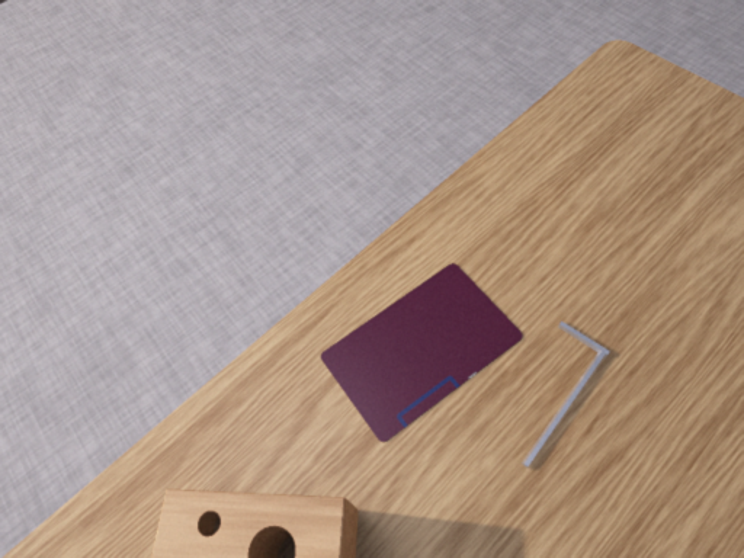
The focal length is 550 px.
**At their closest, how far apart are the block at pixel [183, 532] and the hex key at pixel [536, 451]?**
Approx. 73 mm.

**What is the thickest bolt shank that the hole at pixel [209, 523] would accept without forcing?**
Approx. 9 mm.

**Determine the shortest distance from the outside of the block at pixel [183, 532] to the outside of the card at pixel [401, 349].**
Approx. 30 mm.

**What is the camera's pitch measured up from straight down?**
Approx. 29 deg.

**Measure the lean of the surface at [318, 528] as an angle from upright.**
Approx. 90 deg.

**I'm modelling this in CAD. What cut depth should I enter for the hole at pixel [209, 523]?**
Approx. 17 mm.

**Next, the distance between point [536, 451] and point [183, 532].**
Approx. 145 mm.

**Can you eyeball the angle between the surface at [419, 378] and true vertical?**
Approx. 90 deg.

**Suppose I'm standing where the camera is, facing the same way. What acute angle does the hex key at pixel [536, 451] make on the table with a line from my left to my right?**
Approx. 50 deg.

